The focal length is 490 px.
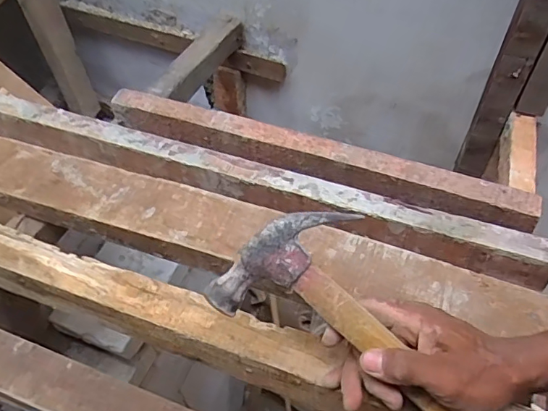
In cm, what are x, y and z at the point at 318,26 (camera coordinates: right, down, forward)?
(8.2, -32.4, 86.1)

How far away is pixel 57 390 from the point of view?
432mm

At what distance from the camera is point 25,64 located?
1.091 meters

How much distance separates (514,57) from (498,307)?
36.0cm

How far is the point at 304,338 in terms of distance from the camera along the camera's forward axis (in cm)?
44.1

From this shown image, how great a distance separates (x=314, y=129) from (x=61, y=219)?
1.910 ft

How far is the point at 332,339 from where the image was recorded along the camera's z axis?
0.378 meters

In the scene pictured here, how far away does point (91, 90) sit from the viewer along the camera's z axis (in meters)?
1.165

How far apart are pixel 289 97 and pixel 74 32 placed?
19.89 inches

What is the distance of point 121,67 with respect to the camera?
44.85 inches

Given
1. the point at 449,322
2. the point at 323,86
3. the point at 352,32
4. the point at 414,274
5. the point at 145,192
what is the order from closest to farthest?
1. the point at 449,322
2. the point at 414,274
3. the point at 145,192
4. the point at 352,32
5. the point at 323,86

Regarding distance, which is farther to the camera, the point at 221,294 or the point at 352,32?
the point at 352,32

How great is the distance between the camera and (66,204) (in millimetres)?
578

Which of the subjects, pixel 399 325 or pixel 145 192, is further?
pixel 145 192

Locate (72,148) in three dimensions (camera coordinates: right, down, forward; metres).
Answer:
(-0.267, -0.077, 0.673)

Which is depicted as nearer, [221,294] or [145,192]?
[221,294]

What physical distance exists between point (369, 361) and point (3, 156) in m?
0.514

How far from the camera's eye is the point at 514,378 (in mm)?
352

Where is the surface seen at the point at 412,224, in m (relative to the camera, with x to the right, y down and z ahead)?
(0.154, 0.021, 0.528)

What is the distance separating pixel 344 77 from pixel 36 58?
0.664m

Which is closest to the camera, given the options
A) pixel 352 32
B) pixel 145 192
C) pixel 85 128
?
pixel 145 192

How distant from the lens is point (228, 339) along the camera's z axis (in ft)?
1.460

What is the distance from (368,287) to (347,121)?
580 millimetres
